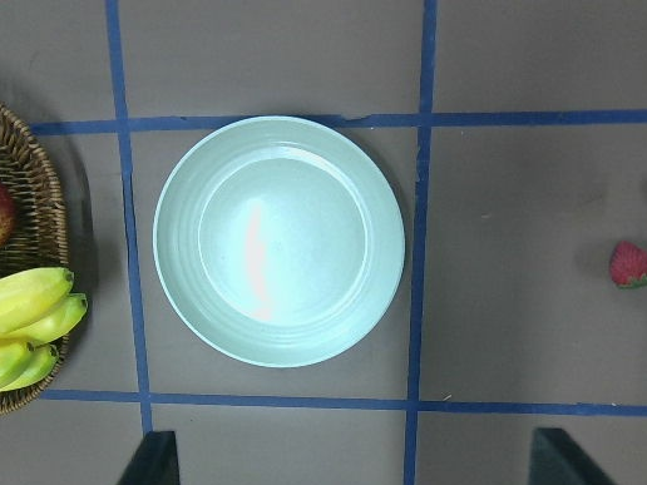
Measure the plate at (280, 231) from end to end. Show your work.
Real span ≈ 19.7 cm
Opposite edges: (188, 152), (367, 331)
Span in pixels = √((367 − 188)² + (331 − 152)²) = 253 px
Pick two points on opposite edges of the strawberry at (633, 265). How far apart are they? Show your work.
Real span ≈ 3.4 cm
Opposite edges: (633, 243), (633, 287)
Span in pixels = 287 − 243 = 44 px
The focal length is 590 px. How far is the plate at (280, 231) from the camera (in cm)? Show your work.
Distance from the camera = focal length × real span ÷ span in pixels = 590 × 19.7 ÷ 253 = 45.9 cm
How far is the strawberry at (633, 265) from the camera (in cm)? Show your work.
Distance from the camera = focal length × real span ÷ span in pixels = 590 × 3.4 ÷ 44 = 45.6 cm
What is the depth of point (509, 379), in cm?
49.4
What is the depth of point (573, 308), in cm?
47.4
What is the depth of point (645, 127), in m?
0.43
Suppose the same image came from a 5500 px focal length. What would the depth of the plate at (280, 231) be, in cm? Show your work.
Distance from the camera = focal length × real span ÷ span in pixels = 5500 × 19.7 ÷ 253 = 428.3 cm
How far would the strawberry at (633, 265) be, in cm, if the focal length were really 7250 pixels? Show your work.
Distance from the camera = focal length × real span ÷ span in pixels = 7250 × 3.4 ÷ 44 = 560.2 cm
